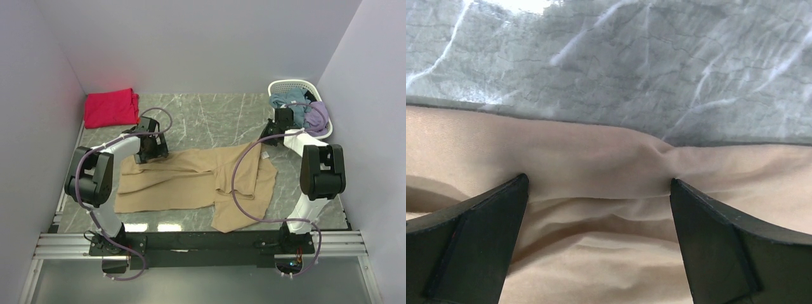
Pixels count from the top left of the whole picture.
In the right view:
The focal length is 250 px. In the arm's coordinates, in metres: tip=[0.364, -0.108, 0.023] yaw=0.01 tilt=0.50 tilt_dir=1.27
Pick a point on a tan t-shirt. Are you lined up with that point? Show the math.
Tan t-shirt: pixel (596, 253)
Spot straight below the gripper: (597, 180)
Offset right in the picture ≈ -0.001 m
Offset up in the picture ≈ -0.066 m
Picture right, in the arm's axes = (cos(yaw), sin(yaw)) = (cos(0.01), sin(0.01)) = (1.000, 0.010)
Picture up, in the arm's axes = (-sin(yaw), cos(yaw)) = (-0.010, 1.000)
Move = offset right · picture right + offset up · picture up = -0.001 · (1.000, 0.010) + (-0.066) · (-0.010, 1.000) = (0.000, -0.066) m
Goal = tip + move = (0.364, -0.108) + (0.000, -0.066) = (0.364, -0.174) m
Distance to move = √(0.000² + (-0.066)²) = 0.066 m
Lined up (within 0.02 m)? 0.066 ≥ 0.02, so no
